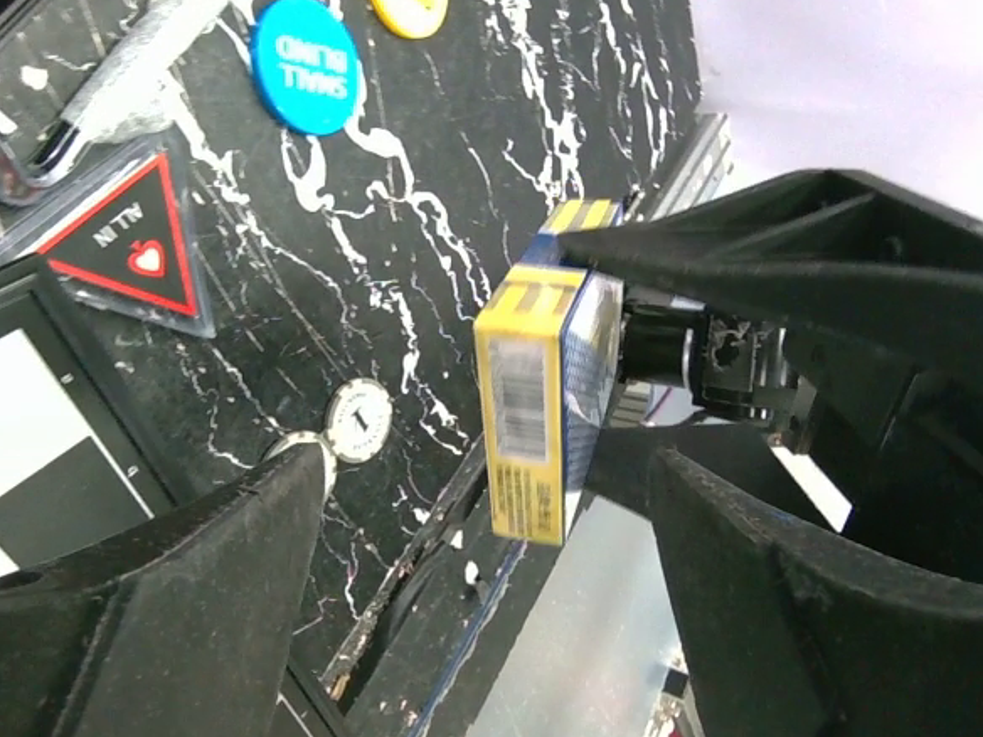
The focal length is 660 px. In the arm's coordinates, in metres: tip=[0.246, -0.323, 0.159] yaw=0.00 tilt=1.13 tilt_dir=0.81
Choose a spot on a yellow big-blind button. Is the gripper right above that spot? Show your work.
Yellow big-blind button: at (409, 0)
Going straight down, the gripper lands at: (151, 395)
Error right in the picture ≈ 0.122 m
Error up in the picture ≈ 0.163 m
Picture right, in the arm's axes = (cos(yaw), sin(yaw)) = (cos(0.00), sin(0.00)) = (1.000, 0.000)
Picture up, in the arm's axes = (-sin(yaw), cos(yaw)) = (0.000, 1.000)
Move = error right × picture right + error up × picture up = 0.122 × (1.000, 0.000) + 0.163 × (0.000, 1.000) = (0.122, 0.163) m
New position = tip + move = (0.246, -0.323) + (0.122, 0.163) = (0.368, -0.160) m
Length of the move = √(0.122² + 0.163²) = 0.204 m
Lined up (within 0.02 m)? 0.204 ≥ 0.02, so no
